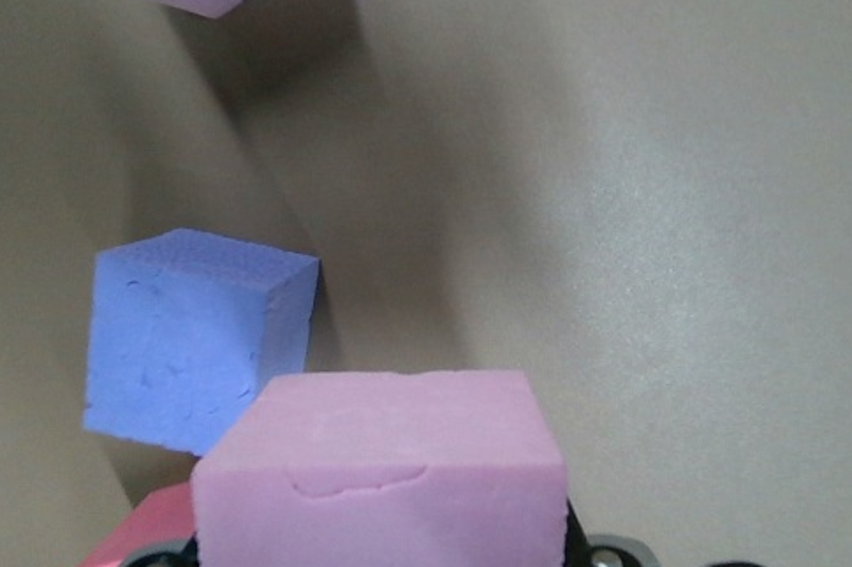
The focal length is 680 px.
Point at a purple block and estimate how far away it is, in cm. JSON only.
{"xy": [194, 337], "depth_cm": 21.5}
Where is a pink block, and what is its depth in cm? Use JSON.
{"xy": [379, 522], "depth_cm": 10.7}
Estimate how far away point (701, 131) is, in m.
0.247
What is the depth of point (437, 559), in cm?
10.9
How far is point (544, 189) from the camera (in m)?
0.257
